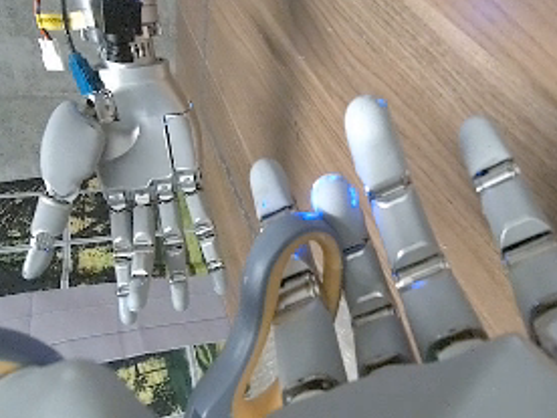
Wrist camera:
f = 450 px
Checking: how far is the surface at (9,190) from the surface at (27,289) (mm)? 263
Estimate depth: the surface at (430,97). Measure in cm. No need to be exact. 29
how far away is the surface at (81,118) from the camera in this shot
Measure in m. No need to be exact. 0.34
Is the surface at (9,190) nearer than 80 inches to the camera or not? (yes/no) Yes.
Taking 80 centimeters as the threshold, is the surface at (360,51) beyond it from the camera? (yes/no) No.
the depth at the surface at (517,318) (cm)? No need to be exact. 23
